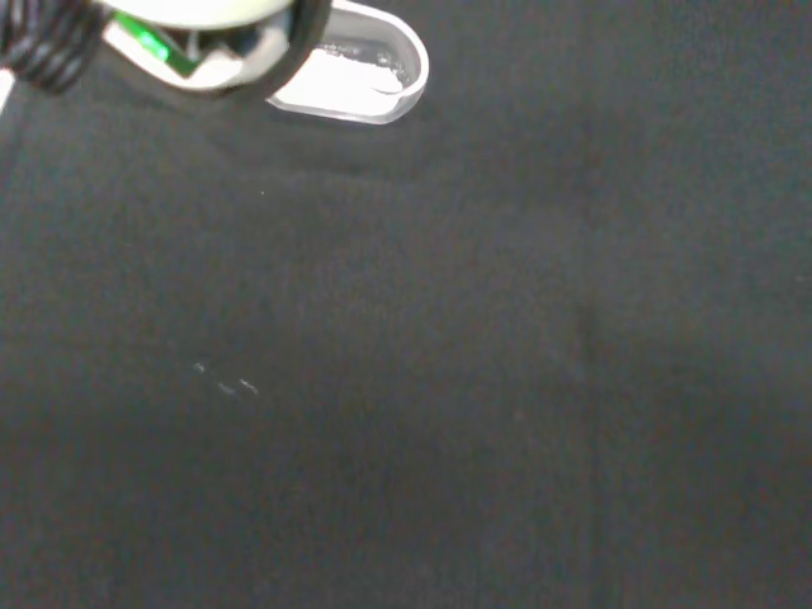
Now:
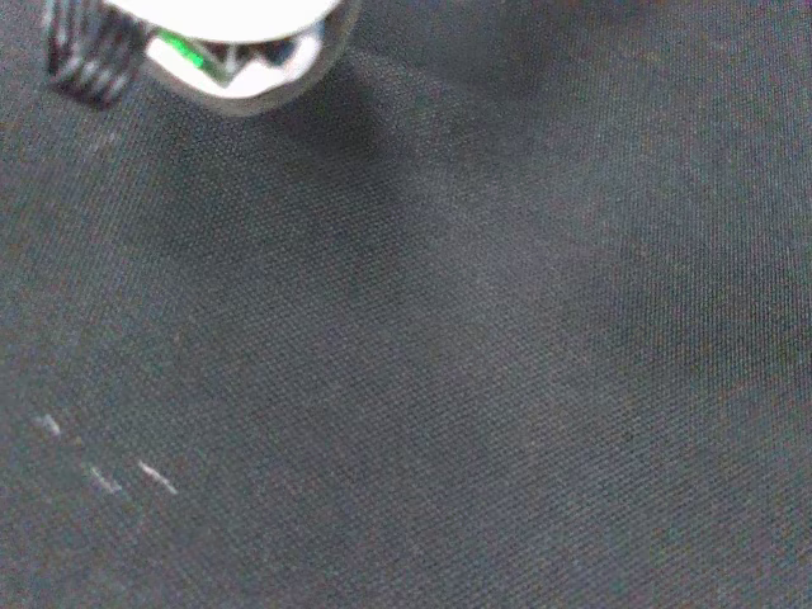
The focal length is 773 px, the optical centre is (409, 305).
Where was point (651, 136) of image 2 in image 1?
[491, 191]
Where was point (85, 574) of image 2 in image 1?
[222, 429]
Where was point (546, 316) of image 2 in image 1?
[433, 295]
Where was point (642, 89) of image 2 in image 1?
[486, 165]
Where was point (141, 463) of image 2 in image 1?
[241, 380]
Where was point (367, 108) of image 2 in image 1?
[333, 198]
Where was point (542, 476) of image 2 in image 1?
[432, 372]
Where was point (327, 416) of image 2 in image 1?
[324, 354]
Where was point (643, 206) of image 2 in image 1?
[486, 231]
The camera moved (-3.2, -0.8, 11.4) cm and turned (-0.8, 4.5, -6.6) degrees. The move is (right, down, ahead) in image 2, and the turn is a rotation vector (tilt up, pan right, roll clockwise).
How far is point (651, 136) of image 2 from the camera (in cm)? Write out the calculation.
Match in image 1: (491, 191)
Lens distortion: small
Corrected for the turn = (491, 191) rotated by (0.8, -4.5, 6.6) degrees = (443, 187)
Parallax in x = 443 − 651 = -208 px
Pixels from centre = 443 − 409 = 34 px
Depth = (focal length × move right − pixels from centre × move ahead) ÷ parallax = (773 × (-3.2) − 34 × 11.4) ÷ (-208) = (-2473.6 − 387.6) ÷ (-208) = -2861.2 ÷ (-208) = 13.8 cm
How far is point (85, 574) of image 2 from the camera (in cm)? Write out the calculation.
Match in image 1: (222, 429)
Lens distortion: small
Corrected for the turn = (222, 429) rotated by (0.8, -4.5, 6.6) degrees = (144, 394)
Parallax in y = 394 − 574 = -180 px
Pixels from centre = 394 − 305 = 89 px
Depth = (focal length × move down − pixels from centre × move ahead) ÷ parallax = (773 × (-0.8) − 89 × 11.4) ÷ (-180) = (-618.4 − 1014.6) ÷ (-180) = -1633 ÷ (-180) = 9.1 cm
